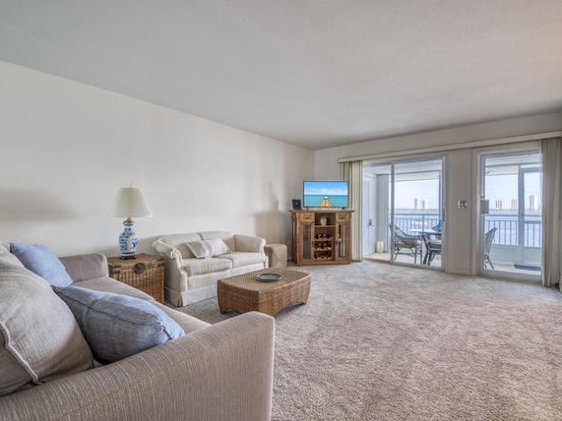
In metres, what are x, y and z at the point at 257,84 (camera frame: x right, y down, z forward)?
(-0.26, -1.37, 3.08)

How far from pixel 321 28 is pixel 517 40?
1.59 metres

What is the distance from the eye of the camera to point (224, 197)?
15.4 ft

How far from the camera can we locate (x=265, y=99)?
3536 millimetres

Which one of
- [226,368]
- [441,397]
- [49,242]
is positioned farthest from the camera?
[49,242]

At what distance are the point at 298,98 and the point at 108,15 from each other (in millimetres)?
2105

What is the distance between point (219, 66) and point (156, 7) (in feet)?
2.74

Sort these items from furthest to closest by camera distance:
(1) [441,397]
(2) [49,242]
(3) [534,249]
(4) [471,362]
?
(3) [534,249], (2) [49,242], (4) [471,362], (1) [441,397]

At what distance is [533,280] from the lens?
14.1ft

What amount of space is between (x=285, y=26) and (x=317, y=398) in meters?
2.50

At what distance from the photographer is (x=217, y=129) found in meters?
4.53

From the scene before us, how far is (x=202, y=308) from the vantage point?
305 cm

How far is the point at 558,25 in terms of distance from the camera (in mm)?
2147

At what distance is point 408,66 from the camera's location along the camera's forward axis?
2732 mm

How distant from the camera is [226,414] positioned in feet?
3.14

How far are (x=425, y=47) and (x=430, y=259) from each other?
3.99 meters

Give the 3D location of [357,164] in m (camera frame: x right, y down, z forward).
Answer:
(1.59, -0.96, 6.00)

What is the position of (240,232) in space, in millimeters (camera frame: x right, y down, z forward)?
(-720, 388, 4994)

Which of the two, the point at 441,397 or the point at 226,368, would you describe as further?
the point at 441,397

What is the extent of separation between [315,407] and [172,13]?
2.66 m

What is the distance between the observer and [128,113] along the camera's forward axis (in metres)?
3.46

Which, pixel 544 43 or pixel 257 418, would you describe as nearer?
pixel 257 418

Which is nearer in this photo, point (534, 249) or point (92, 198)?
point (92, 198)
